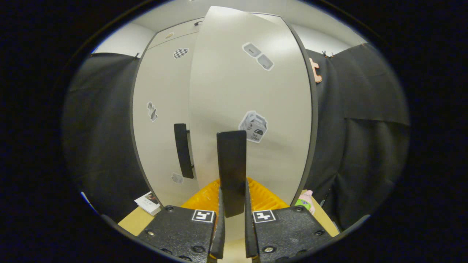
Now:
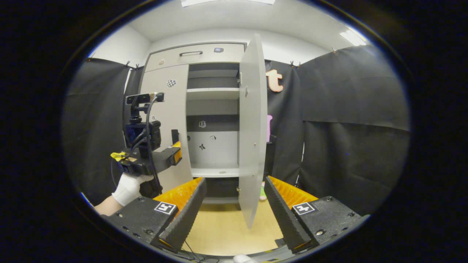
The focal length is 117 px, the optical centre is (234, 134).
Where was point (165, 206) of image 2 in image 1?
on the gripper
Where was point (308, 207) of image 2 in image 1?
on the gripper
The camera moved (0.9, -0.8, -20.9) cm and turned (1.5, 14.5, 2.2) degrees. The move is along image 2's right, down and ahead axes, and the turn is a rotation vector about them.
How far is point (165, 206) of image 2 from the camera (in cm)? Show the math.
Same point in image 1: it moves with the camera, so can't triangulate
Depth by eye ~ 6.3 cm
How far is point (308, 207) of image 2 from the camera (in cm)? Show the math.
Same point in image 1: it moves with the camera, so can't triangulate
Depth by eye ~ 6.0 cm
